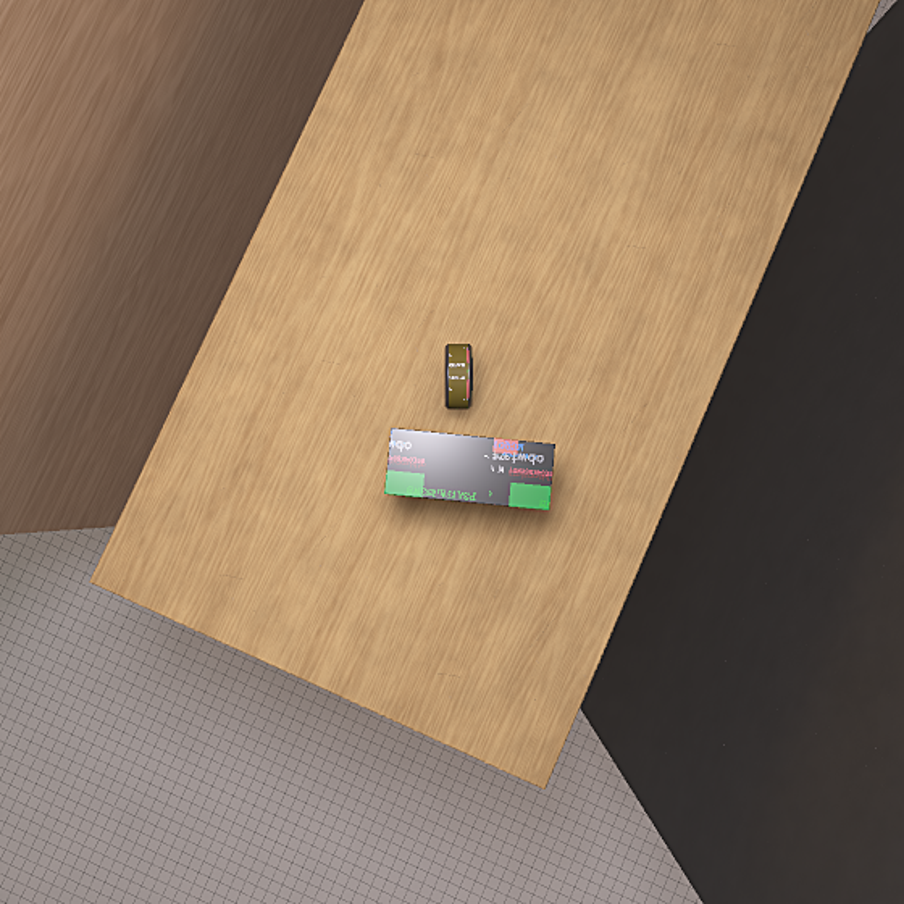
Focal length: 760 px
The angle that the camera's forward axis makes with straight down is 4 deg.
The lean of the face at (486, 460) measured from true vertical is 90 deg.
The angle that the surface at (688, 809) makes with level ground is 90 deg.
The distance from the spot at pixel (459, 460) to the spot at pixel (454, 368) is 13 cm.
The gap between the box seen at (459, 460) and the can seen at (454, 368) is 4 cm.
